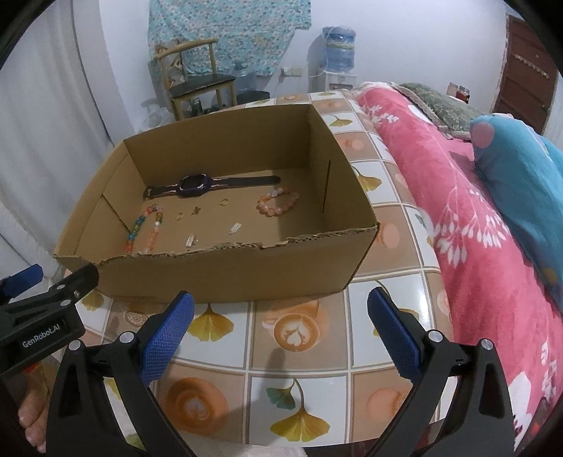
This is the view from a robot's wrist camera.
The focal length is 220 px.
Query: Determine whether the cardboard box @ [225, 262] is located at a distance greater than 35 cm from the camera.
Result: no
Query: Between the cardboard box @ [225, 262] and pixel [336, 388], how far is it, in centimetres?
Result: about 15.4 cm
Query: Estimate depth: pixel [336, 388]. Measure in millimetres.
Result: about 157 mm
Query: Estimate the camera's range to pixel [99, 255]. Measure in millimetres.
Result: about 201 mm
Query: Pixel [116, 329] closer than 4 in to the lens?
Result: no
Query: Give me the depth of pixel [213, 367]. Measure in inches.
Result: about 6.9 in
